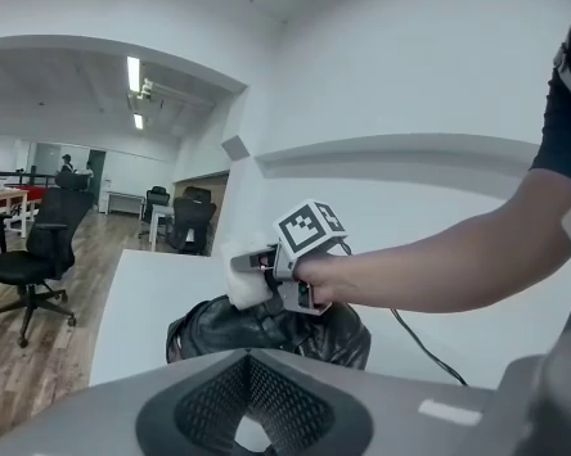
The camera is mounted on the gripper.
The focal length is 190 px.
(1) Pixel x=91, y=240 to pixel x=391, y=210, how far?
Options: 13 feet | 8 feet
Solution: 13 feet
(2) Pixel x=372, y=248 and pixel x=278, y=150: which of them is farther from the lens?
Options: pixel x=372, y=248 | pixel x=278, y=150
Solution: pixel x=278, y=150
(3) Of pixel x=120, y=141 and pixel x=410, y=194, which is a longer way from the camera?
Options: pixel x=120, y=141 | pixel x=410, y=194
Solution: pixel x=120, y=141
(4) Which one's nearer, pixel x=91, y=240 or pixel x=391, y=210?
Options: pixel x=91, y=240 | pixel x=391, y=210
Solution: pixel x=391, y=210
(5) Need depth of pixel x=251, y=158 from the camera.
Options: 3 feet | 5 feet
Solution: 5 feet
